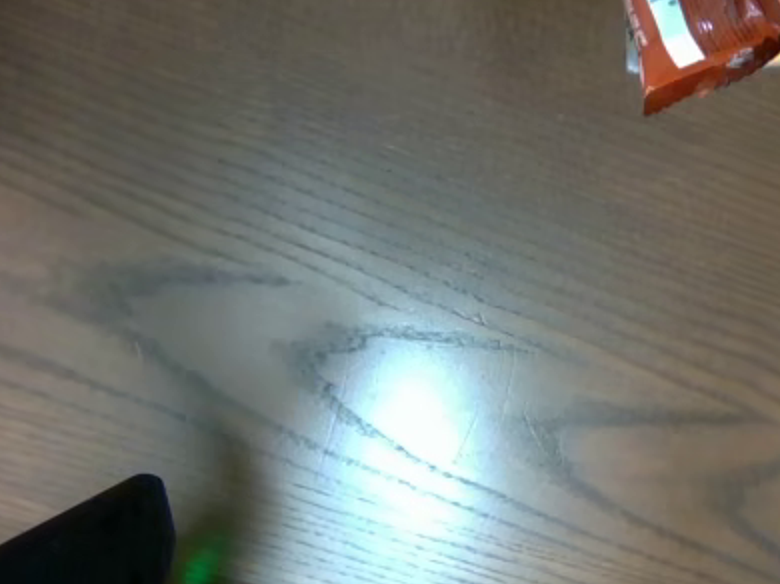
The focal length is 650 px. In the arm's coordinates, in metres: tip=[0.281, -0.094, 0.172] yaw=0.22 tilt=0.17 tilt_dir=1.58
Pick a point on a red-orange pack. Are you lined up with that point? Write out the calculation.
Red-orange pack: at (711, 31)
Going straight down, the gripper lands at: (461, 238)
Offset right in the image ≈ 0.077 m
Offset up in the image ≈ 0.078 m
Image right, in the arm's axes = (cos(yaw), sin(yaw)) = (cos(0.22), sin(0.22)) = (0.976, 0.218)
Image up, in the arm's axes = (-sin(yaw), cos(yaw)) = (-0.218, 0.976)
Move = offset right × image right + offset up × image up = 0.077 × (0.976, 0.218) + 0.078 × (-0.218, 0.976) = (0.058, 0.093) m
Target = tip + move = (0.281, -0.094) + (0.058, 0.093) = (0.339, -0.001) m
Distance to move = √(0.058² + 0.093²) = 0.110 m
Lined up (within 0.02 m)? 0.110 ≥ 0.02, so no
